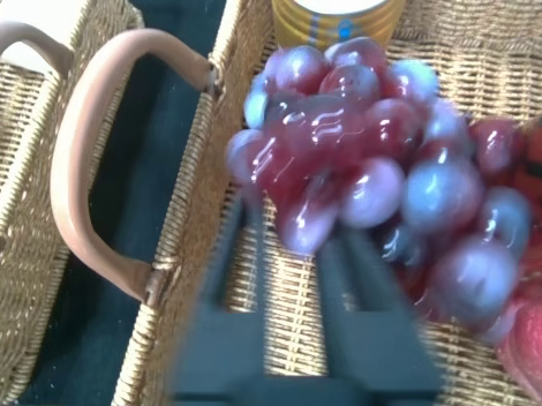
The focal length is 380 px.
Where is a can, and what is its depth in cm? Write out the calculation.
Position in the image: (318, 23)
Edge pixels: (275, 24), (396, 24)
Size in the image = 396 - 275 = 121 px
Real size ≈ 5.9 cm
Distance = focal length · real size / size in the image = 380 · 5.9 / 121 = 18.5 cm
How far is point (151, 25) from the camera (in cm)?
29.0
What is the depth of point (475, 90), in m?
0.24
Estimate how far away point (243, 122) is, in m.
0.24
